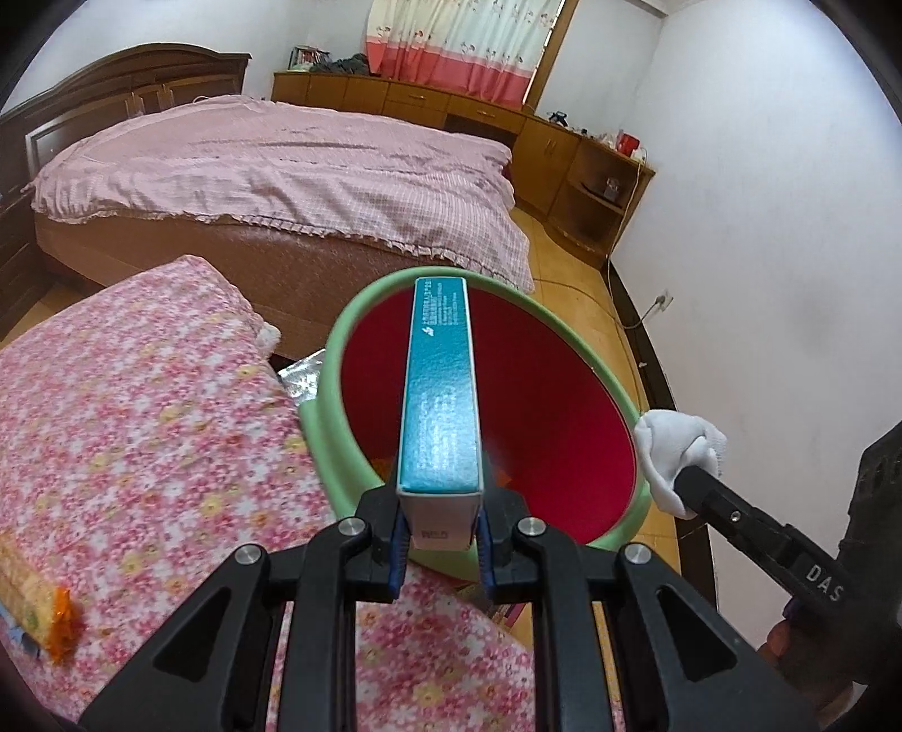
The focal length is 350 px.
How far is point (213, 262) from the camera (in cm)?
59.1
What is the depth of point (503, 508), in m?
0.085
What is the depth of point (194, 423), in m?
0.162
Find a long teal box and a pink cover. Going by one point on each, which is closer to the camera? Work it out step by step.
Long teal box: pixel (443, 389), depth ≈ 9.2 cm
Pink cover: pixel (282, 169), depth ≈ 62.5 cm
Comparison: 9.2 < 62.5
Closer: long teal box
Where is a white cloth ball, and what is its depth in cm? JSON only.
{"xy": [677, 445], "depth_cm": 14.1}
